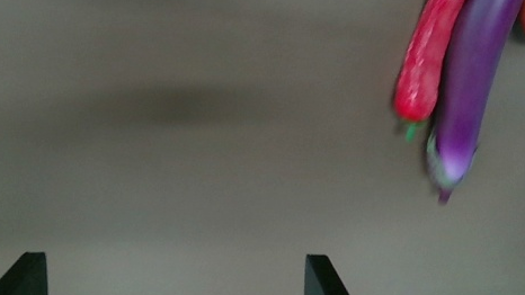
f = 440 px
| alignment offset from the tool axis to the chili | 19.5 cm to the right; 9.9 cm up |
